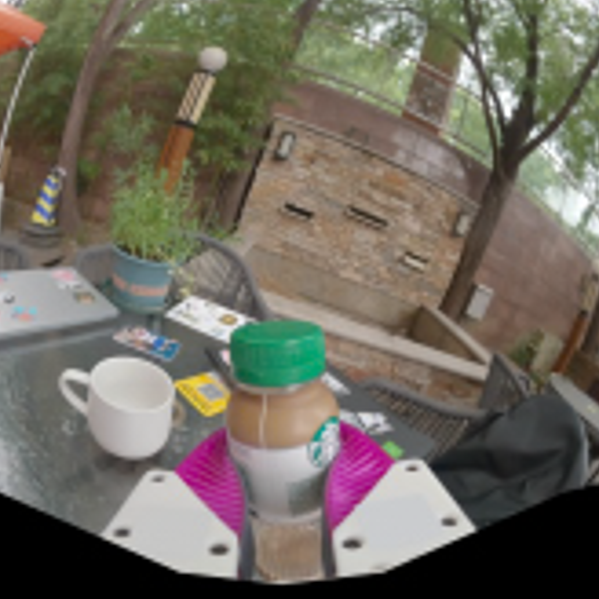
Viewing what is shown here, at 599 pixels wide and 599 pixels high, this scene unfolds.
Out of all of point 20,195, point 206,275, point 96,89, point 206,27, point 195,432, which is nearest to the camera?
point 195,432

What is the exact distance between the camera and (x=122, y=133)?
6.479ft

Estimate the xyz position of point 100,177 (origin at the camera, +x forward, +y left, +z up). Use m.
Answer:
(2.873, 2.207, 1.370)

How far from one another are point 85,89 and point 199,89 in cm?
131.4

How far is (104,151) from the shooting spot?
9.103 feet

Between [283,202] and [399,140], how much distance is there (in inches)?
60.86

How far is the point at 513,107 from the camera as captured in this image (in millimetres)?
2825

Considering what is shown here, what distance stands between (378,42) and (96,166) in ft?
12.150

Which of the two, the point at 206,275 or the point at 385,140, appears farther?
the point at 385,140

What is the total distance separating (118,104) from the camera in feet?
8.302

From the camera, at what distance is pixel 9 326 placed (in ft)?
1.033

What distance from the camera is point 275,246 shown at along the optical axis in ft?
11.096

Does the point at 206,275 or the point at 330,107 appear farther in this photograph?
the point at 330,107

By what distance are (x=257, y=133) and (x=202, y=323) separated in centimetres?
269.7

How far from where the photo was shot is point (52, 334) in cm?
38.3

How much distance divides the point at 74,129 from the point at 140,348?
10.129 ft

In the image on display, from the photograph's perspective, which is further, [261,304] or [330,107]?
[330,107]

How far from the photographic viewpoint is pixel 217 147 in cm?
250.8

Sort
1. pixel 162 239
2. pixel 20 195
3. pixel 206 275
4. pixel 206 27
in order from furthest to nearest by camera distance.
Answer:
pixel 20 195 > pixel 206 27 > pixel 206 275 > pixel 162 239

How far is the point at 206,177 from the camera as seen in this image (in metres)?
3.030

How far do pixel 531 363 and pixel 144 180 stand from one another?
536.8 cm

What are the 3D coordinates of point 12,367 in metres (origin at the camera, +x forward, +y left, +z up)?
(0.284, 0.379, -0.094)

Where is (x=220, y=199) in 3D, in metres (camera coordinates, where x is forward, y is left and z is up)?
(3.122, 0.802, 1.038)
